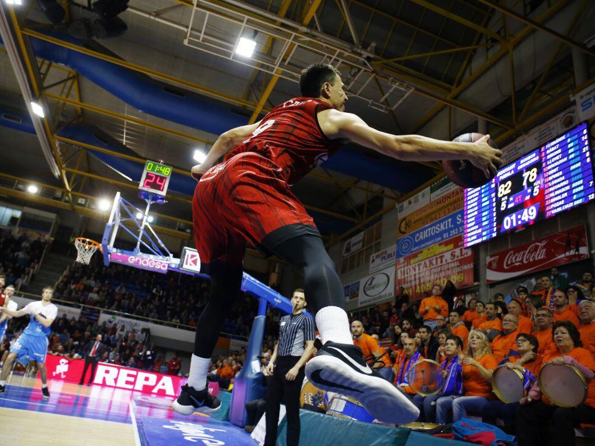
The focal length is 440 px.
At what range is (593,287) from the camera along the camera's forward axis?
632 cm

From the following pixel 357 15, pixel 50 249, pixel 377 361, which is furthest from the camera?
pixel 50 249

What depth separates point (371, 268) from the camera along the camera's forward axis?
54.9 ft

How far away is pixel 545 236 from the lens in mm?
9473

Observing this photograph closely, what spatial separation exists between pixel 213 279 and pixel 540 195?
28.2 feet

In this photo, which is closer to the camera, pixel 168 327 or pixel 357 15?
pixel 357 15

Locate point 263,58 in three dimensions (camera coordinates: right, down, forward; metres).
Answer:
(-0.84, -4.07, 10.81)

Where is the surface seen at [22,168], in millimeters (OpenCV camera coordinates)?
(-14945, -2962, 23736)

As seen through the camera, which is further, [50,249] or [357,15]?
[50,249]

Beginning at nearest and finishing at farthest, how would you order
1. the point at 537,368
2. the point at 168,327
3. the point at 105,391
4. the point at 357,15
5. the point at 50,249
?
the point at 537,368
the point at 105,391
the point at 357,15
the point at 168,327
the point at 50,249

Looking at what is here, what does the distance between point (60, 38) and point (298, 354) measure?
11.7 meters

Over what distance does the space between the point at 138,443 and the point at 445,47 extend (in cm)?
1337

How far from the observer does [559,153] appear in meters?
8.69

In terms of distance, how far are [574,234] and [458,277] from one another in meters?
3.42

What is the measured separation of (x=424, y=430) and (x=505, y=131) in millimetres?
10066

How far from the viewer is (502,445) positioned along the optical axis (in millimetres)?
3463

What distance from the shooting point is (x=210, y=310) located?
7.24 feet

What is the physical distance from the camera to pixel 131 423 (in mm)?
4715

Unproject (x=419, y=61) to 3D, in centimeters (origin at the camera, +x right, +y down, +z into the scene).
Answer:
(375, -497, 1341)

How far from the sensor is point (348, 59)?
1093 centimetres

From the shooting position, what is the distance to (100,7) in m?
10.7

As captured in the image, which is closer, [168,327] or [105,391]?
[105,391]

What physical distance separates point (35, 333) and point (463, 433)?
6.57 m
